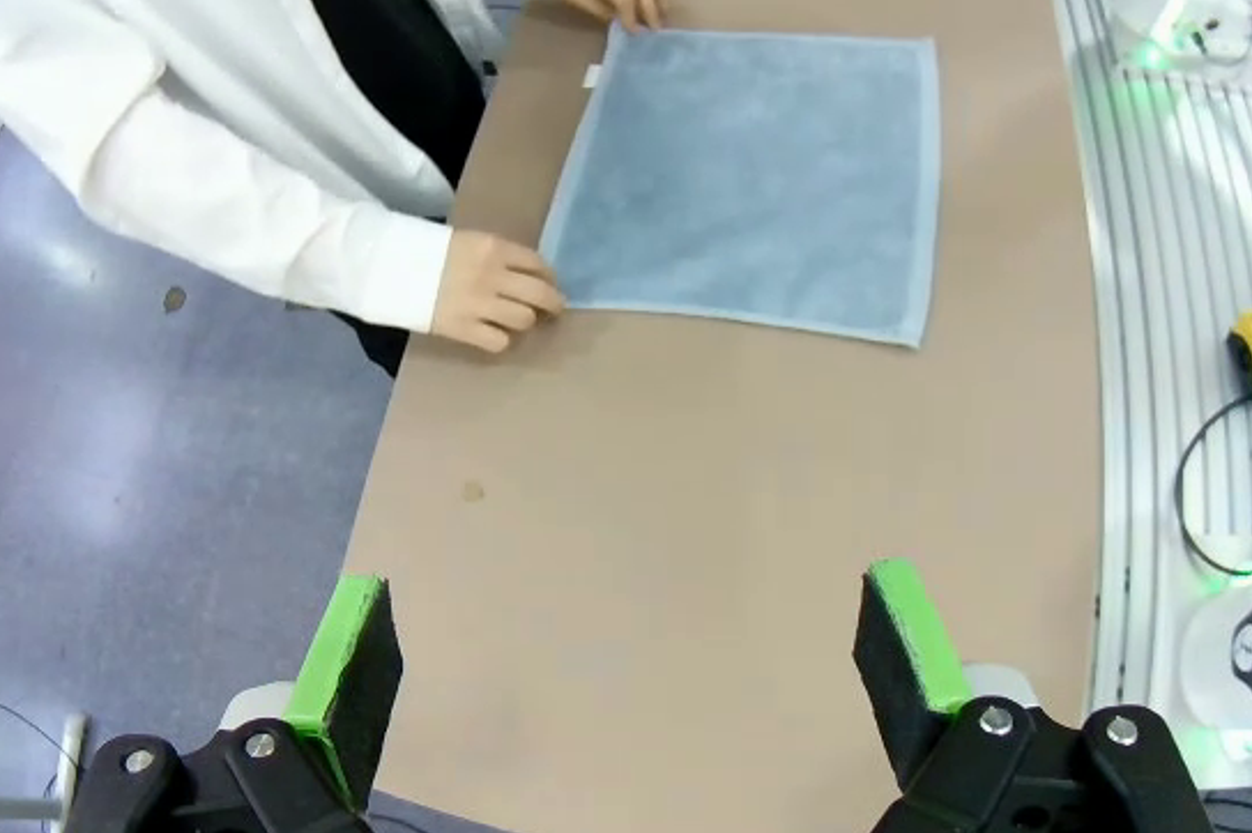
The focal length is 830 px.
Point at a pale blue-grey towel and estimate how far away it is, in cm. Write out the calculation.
Position in the image: (751, 178)
Opposite edges: (571, 152), (936, 195)
Size in pixels = √((936 - 571)² + (195 - 152)²) = 368 px
Real size ≈ 34.8 cm
Depth = focal length × real size / size in pixels = 830 × 34.8 / 368 = 78.5 cm
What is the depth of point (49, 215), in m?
2.328
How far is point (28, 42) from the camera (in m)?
0.443
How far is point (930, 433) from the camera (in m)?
0.619
